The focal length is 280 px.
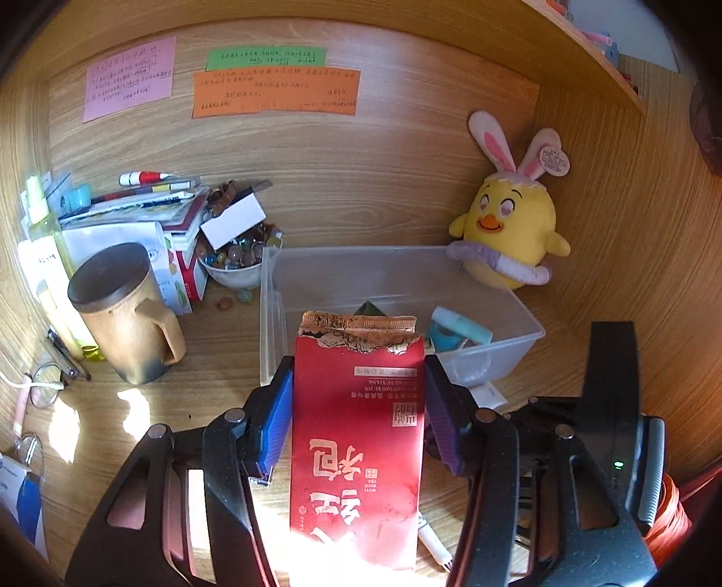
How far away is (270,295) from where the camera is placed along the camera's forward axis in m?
0.235

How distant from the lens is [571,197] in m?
0.322

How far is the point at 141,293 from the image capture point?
17.0 cm

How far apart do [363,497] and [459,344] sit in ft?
0.747

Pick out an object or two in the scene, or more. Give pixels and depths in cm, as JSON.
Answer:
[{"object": "mug", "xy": [122, 312], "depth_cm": 15.5}, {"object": "plush chick", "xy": [510, 244], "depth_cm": 33.3}, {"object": "red packet", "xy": [359, 434], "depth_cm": 9.9}, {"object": "bin", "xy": [519, 316], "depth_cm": 26.0}, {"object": "desk", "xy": [217, 389], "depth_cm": 22.4}]

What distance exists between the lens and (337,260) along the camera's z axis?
301mm

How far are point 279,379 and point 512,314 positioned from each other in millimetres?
262

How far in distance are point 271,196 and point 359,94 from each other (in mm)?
181

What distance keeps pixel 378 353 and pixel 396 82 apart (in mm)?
352

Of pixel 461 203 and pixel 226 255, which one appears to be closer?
pixel 226 255

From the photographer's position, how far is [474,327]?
286mm

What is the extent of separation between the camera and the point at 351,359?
110mm

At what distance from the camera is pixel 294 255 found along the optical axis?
0.930 feet

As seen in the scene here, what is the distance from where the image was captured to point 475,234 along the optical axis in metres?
0.376

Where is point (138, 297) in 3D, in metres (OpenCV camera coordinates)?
(-0.176, 0.004, 0.168)

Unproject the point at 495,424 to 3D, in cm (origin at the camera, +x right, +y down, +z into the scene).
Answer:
(4.1, 4.0, 7.1)

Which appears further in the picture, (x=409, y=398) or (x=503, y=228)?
(x=503, y=228)

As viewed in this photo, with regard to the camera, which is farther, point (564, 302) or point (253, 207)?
point (564, 302)
